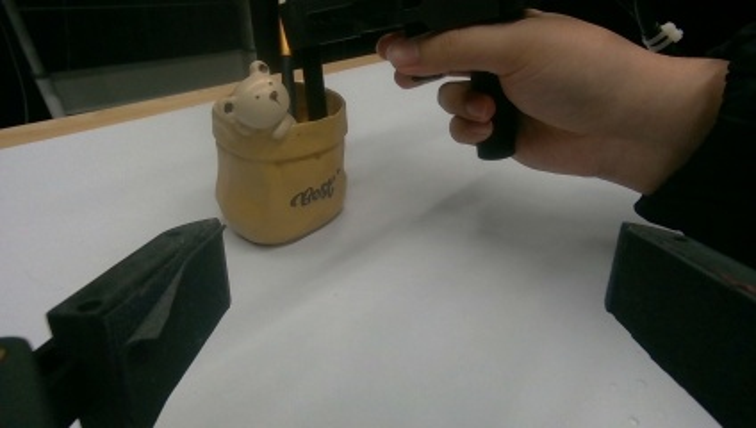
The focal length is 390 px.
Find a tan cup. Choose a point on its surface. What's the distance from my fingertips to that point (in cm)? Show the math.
Where the fingertips would meet: pixel (411, 240), depth ≈ 11.4 cm
Tan cup: pixel (282, 175), depth ≈ 21.3 cm
Forward = object depth - fingertip depth = 21.3 - 11.4 = 9.9 cm
Right of the fingertips ≈ -6.3 cm
Down from the fingertips ≈ -2.9 cm
Distance = √(forward² + right² + down²) = √(9.9² + (-6.3)² + (-2.9)²) = 12.1 cm
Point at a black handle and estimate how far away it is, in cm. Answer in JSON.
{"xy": [496, 147], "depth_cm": 23.5}
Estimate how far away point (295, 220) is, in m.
0.233
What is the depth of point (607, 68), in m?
0.174
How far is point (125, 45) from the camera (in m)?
1.442
